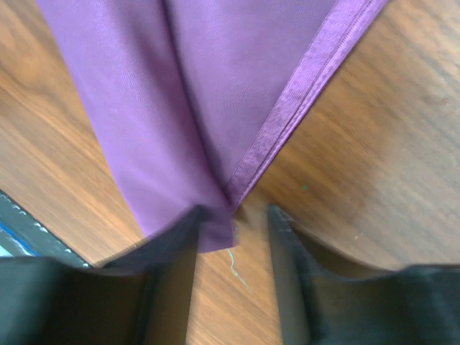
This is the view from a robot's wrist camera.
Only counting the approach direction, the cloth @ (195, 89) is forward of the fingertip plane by 34 mm.
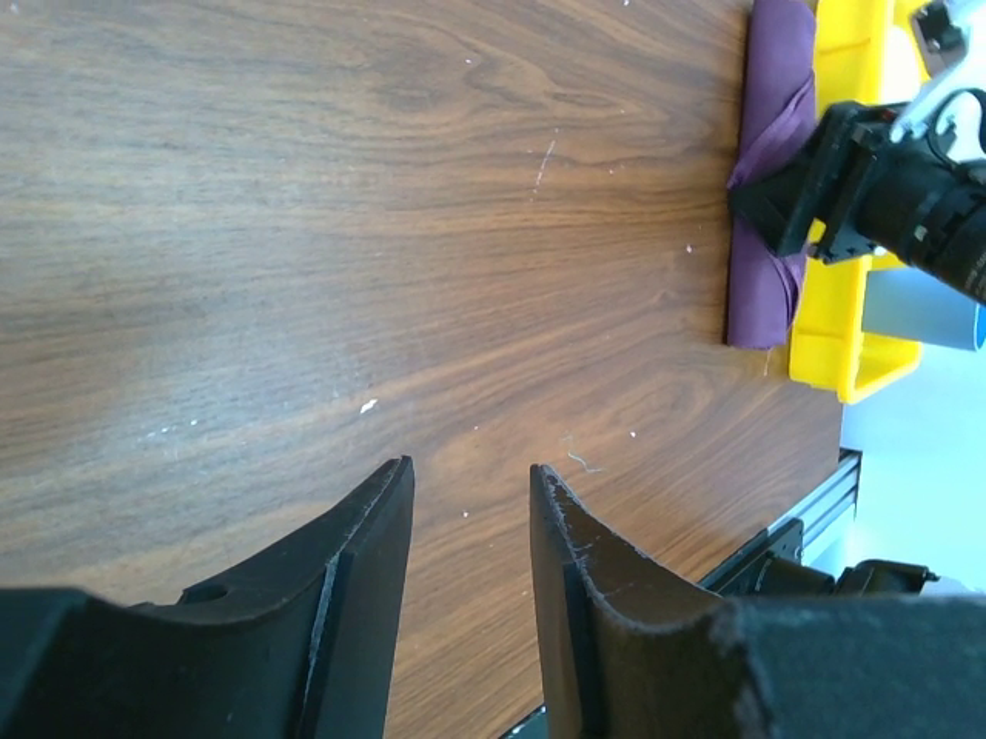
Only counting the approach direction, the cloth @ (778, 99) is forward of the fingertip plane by 371 mm.
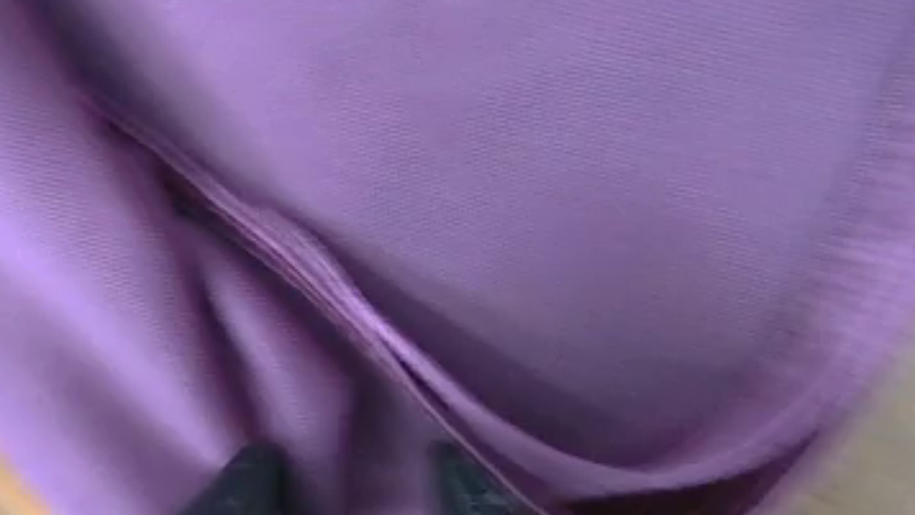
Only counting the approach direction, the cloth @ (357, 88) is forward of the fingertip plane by 18 mm.
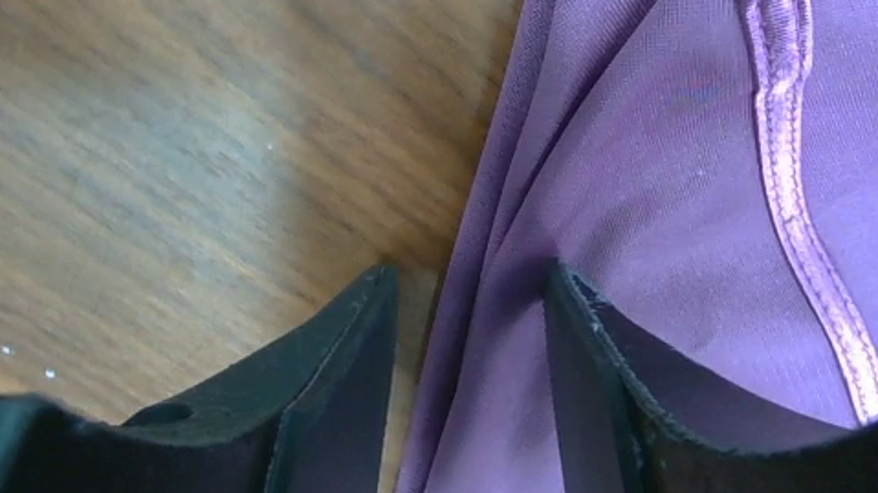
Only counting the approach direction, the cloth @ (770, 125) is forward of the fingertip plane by 19 mm.
